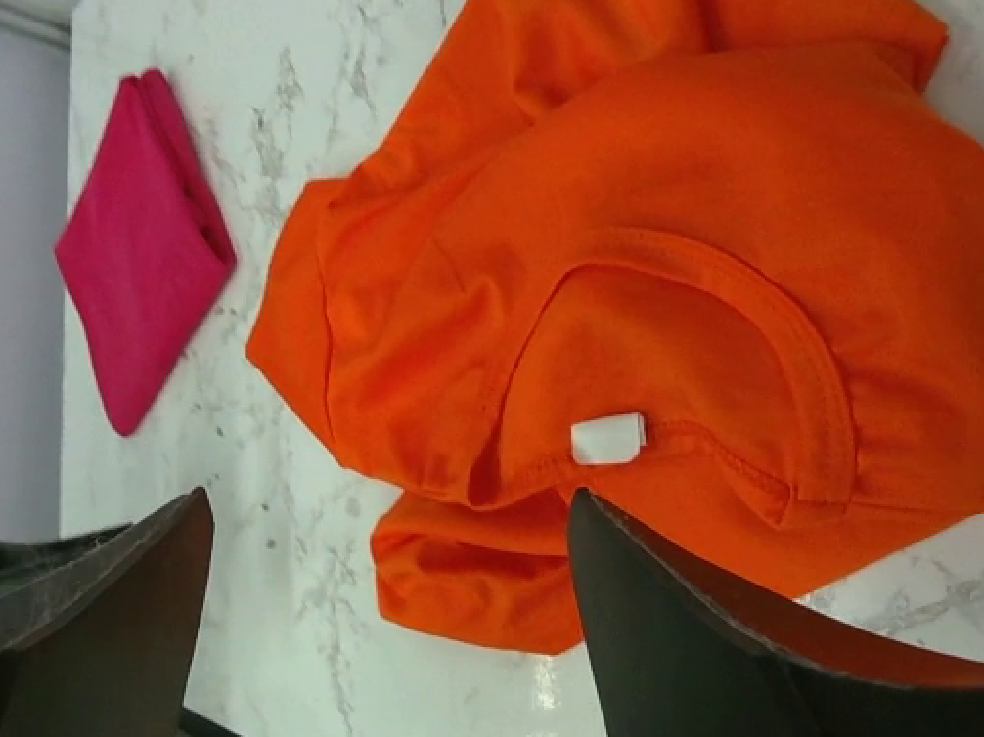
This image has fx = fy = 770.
Question: Is the orange cloth located at (668,190) more or less of a hazard to an arm working on the right side of the view than to one on the left?
Answer: more

Question: Which side edge, left or right, would the orange cloth located at (668,190) leave the frame through if it took the shortest horizontal path out?
Answer: right

